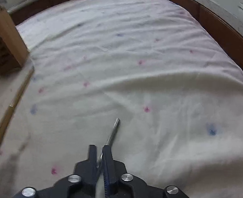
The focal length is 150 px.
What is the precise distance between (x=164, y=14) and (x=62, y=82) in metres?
0.277

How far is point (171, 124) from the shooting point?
0.147m

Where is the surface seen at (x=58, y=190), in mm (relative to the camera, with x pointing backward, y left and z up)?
(-63, 32, -49)

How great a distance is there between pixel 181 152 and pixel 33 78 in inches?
9.83

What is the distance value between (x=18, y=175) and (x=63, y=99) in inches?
4.59

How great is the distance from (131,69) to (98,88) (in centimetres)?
5.3

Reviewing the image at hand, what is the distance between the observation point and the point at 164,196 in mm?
70

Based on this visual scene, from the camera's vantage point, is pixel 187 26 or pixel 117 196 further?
pixel 187 26

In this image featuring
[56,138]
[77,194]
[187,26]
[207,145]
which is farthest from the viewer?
[187,26]

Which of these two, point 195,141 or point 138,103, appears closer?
point 195,141

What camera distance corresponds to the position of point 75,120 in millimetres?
164

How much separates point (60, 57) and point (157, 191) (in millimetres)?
260

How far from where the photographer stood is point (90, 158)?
101 mm

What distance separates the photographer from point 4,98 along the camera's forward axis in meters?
0.210

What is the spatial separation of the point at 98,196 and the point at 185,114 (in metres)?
0.120

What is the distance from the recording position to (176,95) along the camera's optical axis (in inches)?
6.54

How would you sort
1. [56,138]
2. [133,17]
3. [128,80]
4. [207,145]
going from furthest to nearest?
[133,17] → [128,80] → [56,138] → [207,145]

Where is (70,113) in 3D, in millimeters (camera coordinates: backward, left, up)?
(-172, 62, -17)

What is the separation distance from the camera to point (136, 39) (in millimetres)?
245

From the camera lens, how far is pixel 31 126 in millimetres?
167

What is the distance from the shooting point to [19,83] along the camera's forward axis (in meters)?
0.228

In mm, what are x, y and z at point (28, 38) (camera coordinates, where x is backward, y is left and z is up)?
(-359, 274, 194)

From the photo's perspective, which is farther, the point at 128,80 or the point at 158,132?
the point at 128,80
